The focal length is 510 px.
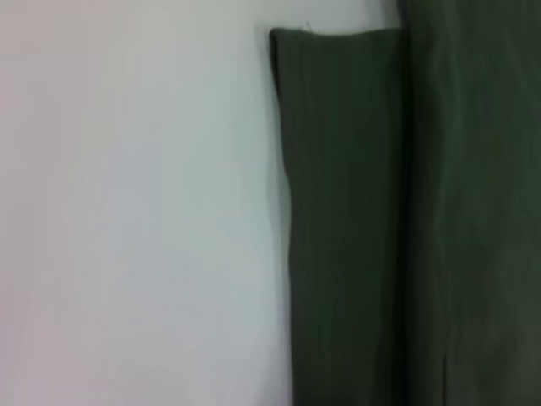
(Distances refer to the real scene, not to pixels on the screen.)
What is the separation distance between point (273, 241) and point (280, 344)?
0.127ft

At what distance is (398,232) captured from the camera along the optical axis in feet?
0.747

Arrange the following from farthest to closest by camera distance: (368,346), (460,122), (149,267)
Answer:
(460,122), (368,346), (149,267)

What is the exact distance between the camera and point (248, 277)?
0.191 metres

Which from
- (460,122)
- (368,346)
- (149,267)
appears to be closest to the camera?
(149,267)

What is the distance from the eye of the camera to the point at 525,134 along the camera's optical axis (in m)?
0.288

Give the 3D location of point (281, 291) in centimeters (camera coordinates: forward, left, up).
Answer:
(19.7, -0.7, -3.3)

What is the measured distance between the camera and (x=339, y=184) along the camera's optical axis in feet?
0.715

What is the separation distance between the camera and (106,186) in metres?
0.173

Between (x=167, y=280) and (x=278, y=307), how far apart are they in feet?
0.145

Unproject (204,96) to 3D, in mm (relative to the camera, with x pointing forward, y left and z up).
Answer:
(199, 23, 42)

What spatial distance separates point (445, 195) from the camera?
0.774 feet

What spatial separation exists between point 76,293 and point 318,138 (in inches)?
4.48

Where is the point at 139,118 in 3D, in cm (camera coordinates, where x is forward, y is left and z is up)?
(18.4, 4.5, 3.1)

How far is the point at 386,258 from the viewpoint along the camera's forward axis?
8.71 inches

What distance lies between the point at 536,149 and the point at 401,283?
0.431 ft

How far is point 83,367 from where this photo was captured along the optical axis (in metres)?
0.158

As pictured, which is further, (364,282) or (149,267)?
(364,282)

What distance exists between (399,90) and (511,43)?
10.5cm

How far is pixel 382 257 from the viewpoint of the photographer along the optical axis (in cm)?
22.0

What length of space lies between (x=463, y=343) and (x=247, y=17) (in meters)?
0.166

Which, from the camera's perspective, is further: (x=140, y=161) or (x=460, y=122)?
(x=460, y=122)

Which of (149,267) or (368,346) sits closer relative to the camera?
(149,267)
